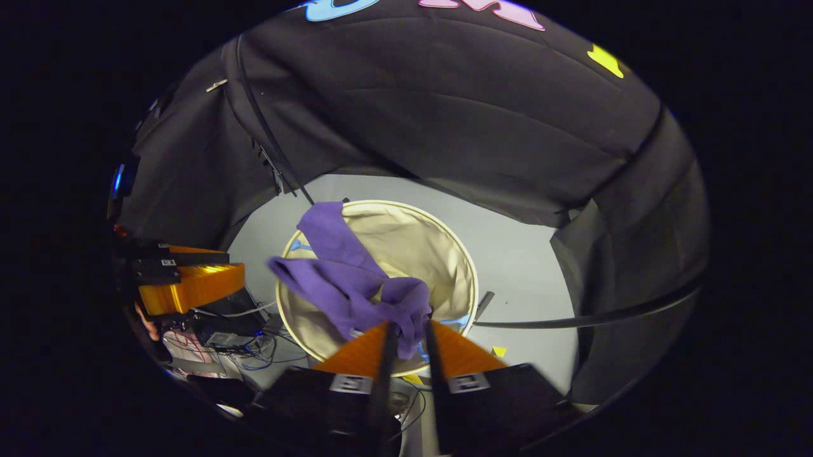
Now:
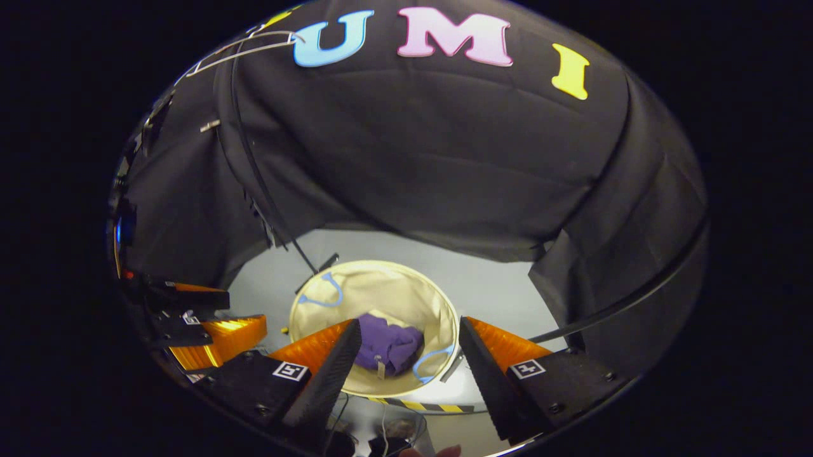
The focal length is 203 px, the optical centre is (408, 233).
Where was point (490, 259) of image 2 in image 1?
[511, 218]
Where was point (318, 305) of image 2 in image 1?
[313, 253]
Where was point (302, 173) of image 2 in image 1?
[312, 116]
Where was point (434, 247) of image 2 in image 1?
[454, 199]
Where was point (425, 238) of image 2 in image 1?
[444, 188]
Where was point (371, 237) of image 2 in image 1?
[386, 184]
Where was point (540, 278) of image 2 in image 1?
[562, 247]
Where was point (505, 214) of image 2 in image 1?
[534, 171]
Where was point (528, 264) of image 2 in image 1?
[551, 229]
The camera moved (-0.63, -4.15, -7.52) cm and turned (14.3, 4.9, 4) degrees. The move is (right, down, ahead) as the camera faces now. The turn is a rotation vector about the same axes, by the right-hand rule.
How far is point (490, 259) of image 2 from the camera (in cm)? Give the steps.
Same point in image 1: (511, 218)
Lens distortion: too large to triangulate
Depth ≈ 102.0 cm
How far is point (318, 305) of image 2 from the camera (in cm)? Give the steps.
Same point in image 1: (313, 253)
Lens distortion: too large to triangulate
Depth ≈ 42.4 cm
